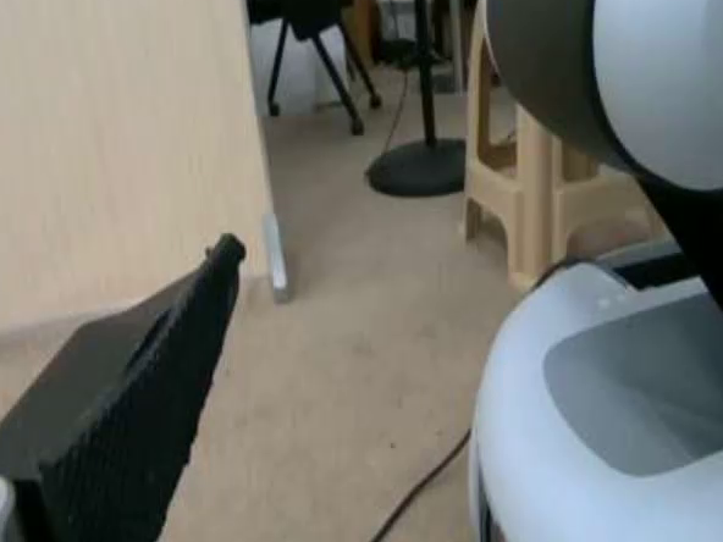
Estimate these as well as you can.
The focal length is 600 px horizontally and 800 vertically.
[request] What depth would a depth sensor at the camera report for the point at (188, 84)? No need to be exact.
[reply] Looking through the camera, the point at (188, 84) is about 4 feet away.
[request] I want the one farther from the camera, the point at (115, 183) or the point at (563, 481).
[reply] Comparing how far the point at (115, 183) and the point at (563, 481) are from the camera, the farther is the point at (115, 183).
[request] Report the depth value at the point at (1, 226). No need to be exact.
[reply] The camera's distance to the point at (1, 226) comes out to 4 feet.
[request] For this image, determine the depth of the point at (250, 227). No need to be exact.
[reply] From the lens, the point at (250, 227) is about 4 feet away.
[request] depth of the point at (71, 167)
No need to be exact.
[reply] The scene depth at the point at (71, 167) is 4 feet.
